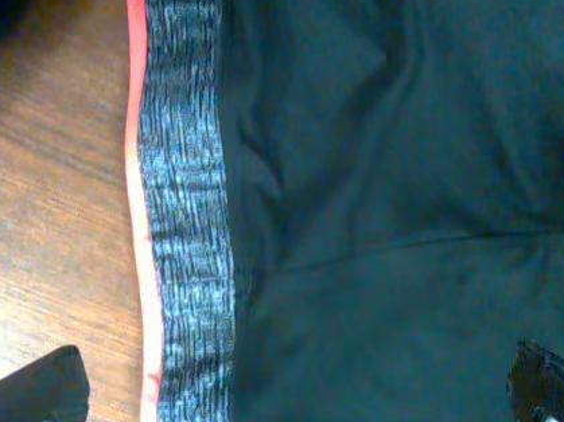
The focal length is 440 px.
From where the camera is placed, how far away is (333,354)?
219 mm

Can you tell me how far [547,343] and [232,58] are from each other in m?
0.227

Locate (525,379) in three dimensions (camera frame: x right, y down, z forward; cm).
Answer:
(5.0, 3.5, 8.7)

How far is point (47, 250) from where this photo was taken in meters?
0.215

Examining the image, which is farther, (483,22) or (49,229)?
(483,22)

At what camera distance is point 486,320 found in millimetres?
229

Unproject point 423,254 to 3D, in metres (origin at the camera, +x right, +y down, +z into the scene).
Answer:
(0.075, 0.023, 0.227)

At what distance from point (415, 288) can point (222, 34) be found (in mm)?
162

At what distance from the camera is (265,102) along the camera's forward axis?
22.0 centimetres

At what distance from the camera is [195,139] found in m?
0.208

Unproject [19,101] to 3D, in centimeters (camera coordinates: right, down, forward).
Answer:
(-12.6, -5.3, 21.6)

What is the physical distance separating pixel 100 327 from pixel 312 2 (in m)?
0.196

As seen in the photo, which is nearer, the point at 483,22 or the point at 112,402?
the point at 112,402

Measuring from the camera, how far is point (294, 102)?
0.223m

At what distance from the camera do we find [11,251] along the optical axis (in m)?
0.213

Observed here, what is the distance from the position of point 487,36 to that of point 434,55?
0.034 meters

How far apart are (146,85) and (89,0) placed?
0.055 m

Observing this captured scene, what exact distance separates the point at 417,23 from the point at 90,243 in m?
0.204

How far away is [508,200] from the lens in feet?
0.764

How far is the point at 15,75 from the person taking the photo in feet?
0.709
